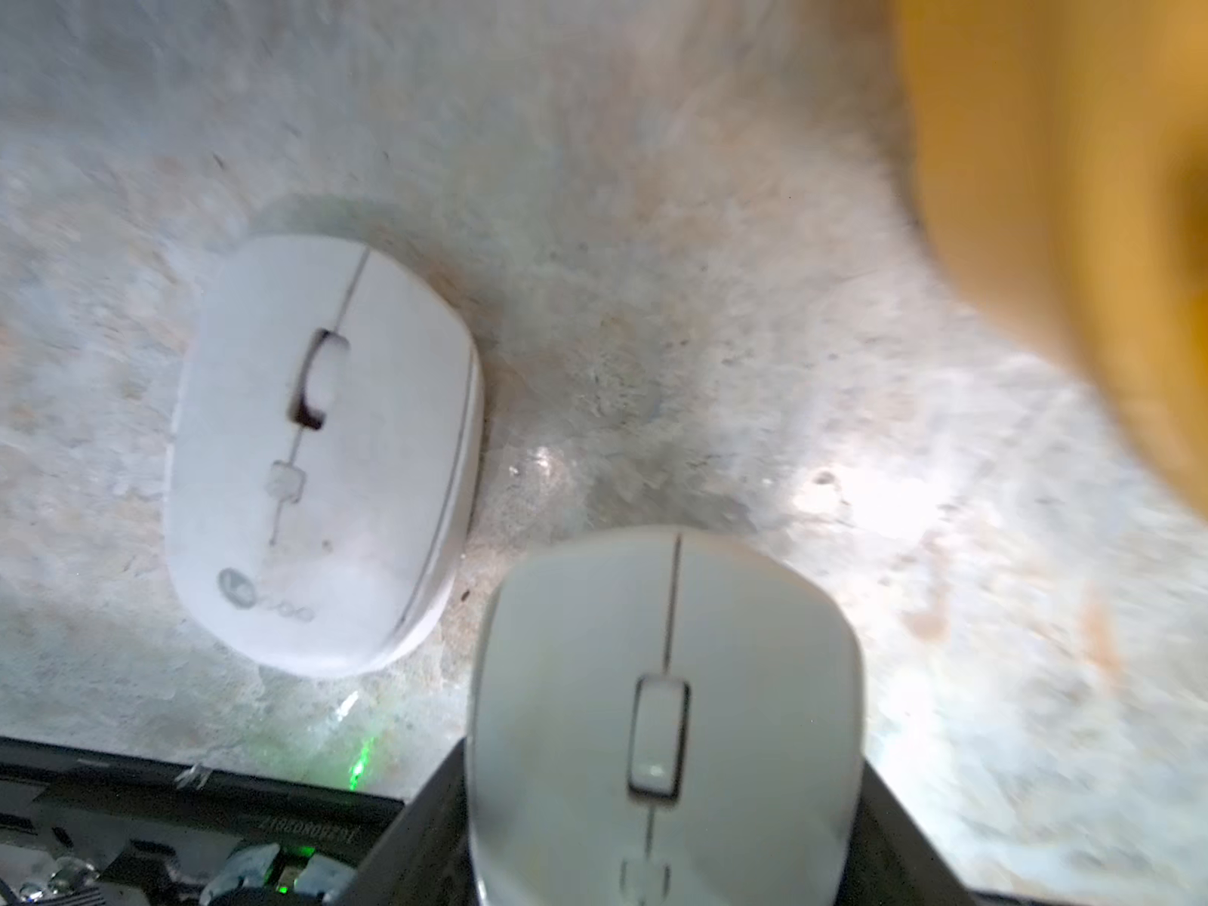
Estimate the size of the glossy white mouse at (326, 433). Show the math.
Real size: about 8.6 cm
Opposite edges: (291, 672), (354, 243)
Size in the image = sqrt((354 - 291)^2 + (672 - 243)^2) = 434 px
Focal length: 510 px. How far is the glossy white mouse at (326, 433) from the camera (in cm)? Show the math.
Distance from the camera = focal length * real size / size in the image = 510 * 8.6 / 434 = 10.1 cm
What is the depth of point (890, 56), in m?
0.087
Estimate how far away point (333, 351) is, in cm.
9.5
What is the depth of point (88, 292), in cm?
11.4
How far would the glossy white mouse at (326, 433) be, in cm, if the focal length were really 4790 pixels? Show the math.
Distance from the camera = focal length * real size / size in the image = 4790 * 8.6 / 434 = 94.9 cm
